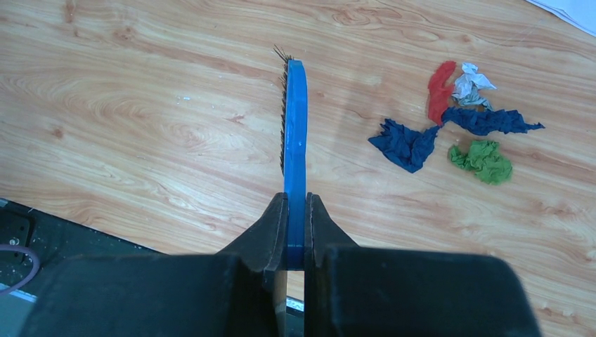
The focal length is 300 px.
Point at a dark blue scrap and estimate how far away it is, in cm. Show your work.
Pixel: (406, 145)
Endpoints: (384, 123), (430, 153)
Apparent size = sqrt((430 - 384)**2 + (153 - 123)**2) = 55 px
Actual size ~ 6.3 cm
Depth = focal length * actual size / apparent size = 300 * 6.3 / 55 = 34.4 cm
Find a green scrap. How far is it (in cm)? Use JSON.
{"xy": [483, 161], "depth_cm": 33.3}
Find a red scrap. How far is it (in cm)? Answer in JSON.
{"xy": [439, 90], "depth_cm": 34.8}
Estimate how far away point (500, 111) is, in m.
0.328
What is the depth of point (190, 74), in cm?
39.6
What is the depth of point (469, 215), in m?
0.361
